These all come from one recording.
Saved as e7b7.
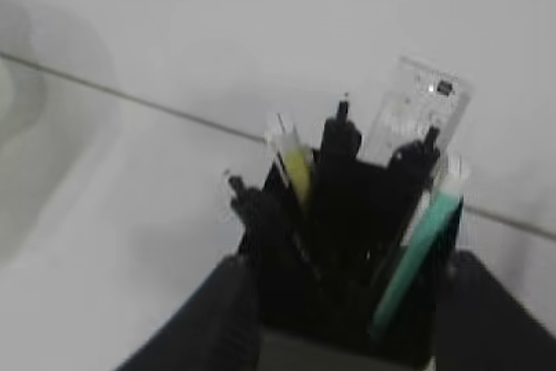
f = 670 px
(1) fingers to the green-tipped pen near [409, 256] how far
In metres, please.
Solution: 0.146 metres
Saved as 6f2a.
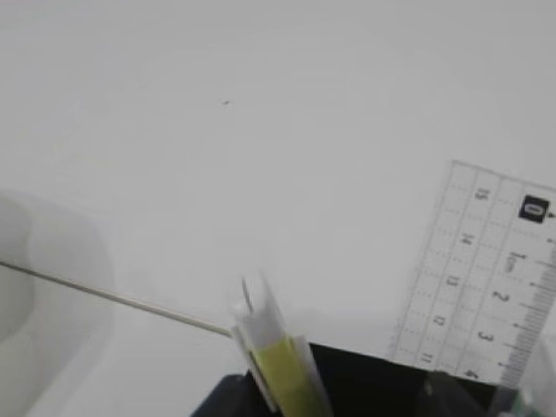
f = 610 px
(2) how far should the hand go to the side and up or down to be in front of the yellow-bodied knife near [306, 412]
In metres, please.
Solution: 0.005 metres left; 0.016 metres down
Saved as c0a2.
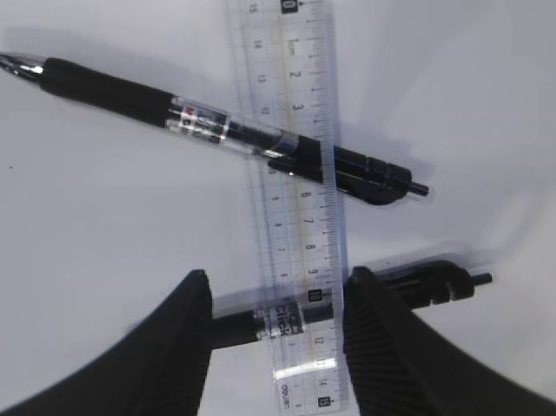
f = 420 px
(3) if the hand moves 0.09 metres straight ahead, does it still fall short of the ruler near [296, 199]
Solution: no
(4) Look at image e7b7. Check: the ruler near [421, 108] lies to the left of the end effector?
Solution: no
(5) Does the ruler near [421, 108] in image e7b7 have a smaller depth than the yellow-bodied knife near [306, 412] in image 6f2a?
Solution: no
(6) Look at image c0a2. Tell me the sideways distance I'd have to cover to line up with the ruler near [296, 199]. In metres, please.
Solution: 0.008 metres right
